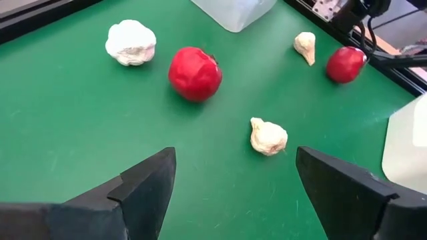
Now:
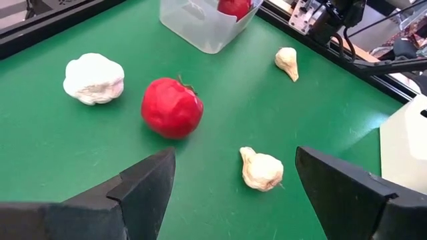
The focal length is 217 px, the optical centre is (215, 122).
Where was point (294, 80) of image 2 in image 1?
[310, 64]
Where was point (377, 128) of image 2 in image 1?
[387, 118]
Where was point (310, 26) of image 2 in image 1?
[334, 13]
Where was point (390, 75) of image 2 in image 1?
[410, 68]
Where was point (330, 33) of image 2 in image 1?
[353, 22]
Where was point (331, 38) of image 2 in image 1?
[354, 27]
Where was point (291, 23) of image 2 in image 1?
[314, 9]
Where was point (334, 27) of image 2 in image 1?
[358, 16]
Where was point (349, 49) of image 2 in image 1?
[370, 40]
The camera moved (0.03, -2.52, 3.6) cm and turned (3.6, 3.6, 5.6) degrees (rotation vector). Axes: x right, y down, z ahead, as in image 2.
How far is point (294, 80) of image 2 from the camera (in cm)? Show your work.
Same point in image 1: (310, 64)
Lens distortion: small
Corrected for the turn = (310, 64) rotated by (-3.6, -3.6, -5.6) degrees = (288, 72)
Shift in y = 72 − 80 = -8 px, too small to triangulate
Depth by eye ≈ 42.5 cm
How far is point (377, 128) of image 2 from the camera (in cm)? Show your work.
Same point in image 1: (387, 118)
Lens distortion: small
Corrected for the turn = (387, 118) rotated by (-3.6, -3.6, -5.6) degrees = (365, 116)
Shift in x = 365 − 377 = -12 px
Pixels from centre = 365 − 215 = 150 px
Depth = (focal length × move right − pixels from centre × move ahead) / shift = (217 × 0.03 − 150 × 3.6) / (-12) = (6.51 − 540) / (-12) = -533.49 / (-12) = 44.5 cm
